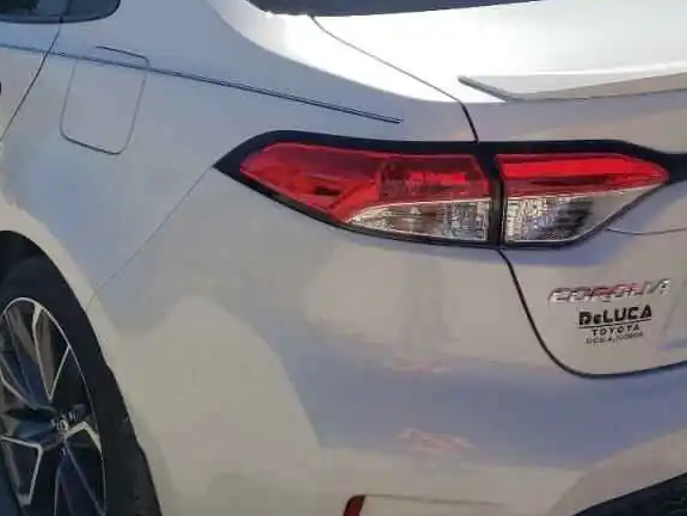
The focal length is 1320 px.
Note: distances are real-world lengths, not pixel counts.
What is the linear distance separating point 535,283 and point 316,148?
1.31 ft

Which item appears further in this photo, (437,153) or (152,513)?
(152,513)

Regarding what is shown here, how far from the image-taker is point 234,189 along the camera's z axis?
2152 millimetres

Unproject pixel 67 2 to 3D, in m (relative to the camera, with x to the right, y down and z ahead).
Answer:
(-0.57, -0.53, 2.73)

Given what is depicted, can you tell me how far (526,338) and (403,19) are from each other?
0.67 m

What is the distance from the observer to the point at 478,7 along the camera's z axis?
2448 millimetres

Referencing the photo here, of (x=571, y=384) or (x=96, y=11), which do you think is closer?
(x=571, y=384)

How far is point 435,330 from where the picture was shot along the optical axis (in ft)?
6.57

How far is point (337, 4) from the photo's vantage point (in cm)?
240

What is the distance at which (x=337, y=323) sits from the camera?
2034 millimetres

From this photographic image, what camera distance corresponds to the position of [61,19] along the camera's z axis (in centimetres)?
272

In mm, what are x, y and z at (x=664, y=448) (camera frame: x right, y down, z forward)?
(504, 298, 2067)

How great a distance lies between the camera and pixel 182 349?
224 centimetres

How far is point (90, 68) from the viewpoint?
2.56m

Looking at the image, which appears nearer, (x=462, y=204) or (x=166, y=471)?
(x=462, y=204)

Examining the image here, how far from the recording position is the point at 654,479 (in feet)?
6.82

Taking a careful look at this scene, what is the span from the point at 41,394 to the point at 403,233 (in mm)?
1166

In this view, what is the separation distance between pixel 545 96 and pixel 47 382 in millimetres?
1327

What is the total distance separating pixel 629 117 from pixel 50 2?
1352 mm

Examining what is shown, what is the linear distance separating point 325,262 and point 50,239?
2.44 feet

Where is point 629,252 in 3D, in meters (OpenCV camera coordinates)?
(0.44, -0.01, 2.04)
